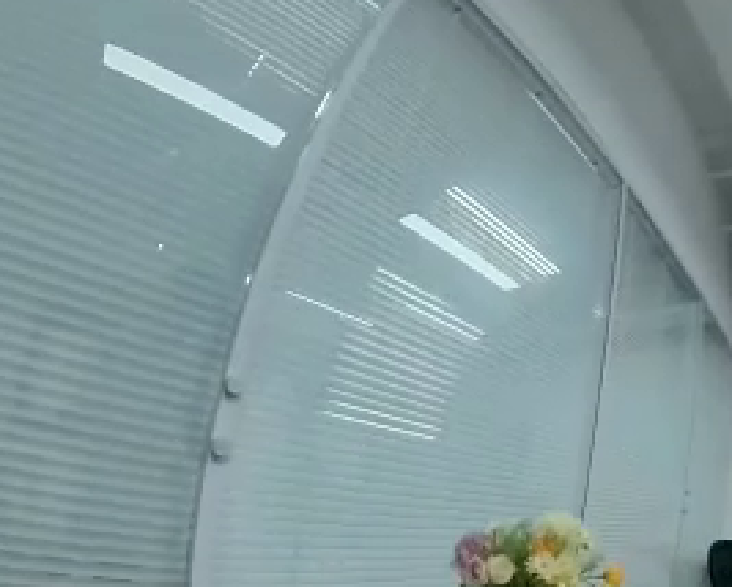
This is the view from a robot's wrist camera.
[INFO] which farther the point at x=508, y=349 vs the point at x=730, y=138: The point at x=730, y=138
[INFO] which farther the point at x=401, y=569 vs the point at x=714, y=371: The point at x=714, y=371
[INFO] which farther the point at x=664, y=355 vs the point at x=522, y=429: The point at x=664, y=355
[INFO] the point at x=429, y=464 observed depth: 820 millimeters
